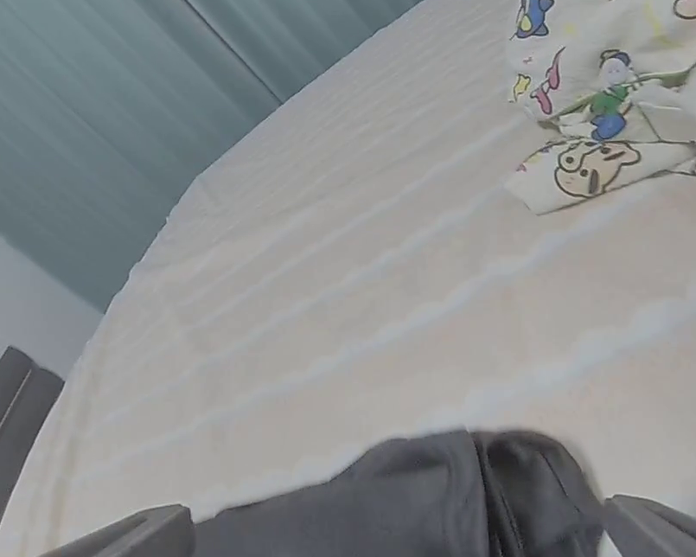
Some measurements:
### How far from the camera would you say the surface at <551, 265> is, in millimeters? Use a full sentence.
In camera coordinates, the surface at <551, 265> has a depth of 224 mm.

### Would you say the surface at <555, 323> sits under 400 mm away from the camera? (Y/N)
Y

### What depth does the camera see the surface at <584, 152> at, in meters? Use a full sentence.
The estimated depth of the surface at <584, 152> from the camera is 0.228 m.

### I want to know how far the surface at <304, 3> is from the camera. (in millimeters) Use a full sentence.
Along the camera's viewing axis, the surface at <304, 3> is 1359 mm out.

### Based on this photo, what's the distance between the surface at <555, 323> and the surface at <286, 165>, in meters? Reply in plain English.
Straight-line distance, the surface at <555, 323> to the surface at <286, 165>: 0.599 m.

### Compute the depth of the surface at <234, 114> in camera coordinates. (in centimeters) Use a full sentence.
From where the picture was taken, the surface at <234, 114> is about 162.8 cm away.

